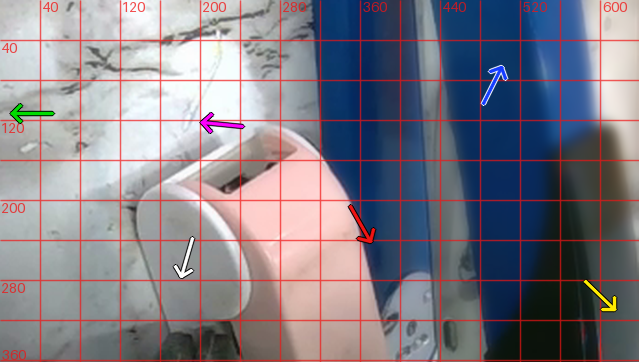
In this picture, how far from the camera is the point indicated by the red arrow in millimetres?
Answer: 182 mm, roughly.
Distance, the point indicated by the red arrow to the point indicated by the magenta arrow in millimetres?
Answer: Estimated: 51 mm.
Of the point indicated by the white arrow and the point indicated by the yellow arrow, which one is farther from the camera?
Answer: I'd go with the point indicated by the yellow arrow.
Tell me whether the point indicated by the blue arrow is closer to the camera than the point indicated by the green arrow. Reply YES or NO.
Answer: NO
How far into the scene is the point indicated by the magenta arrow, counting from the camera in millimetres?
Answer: I'd estimate 151 mm.
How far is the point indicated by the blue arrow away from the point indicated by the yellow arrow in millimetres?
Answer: They're about 52 mm apart.
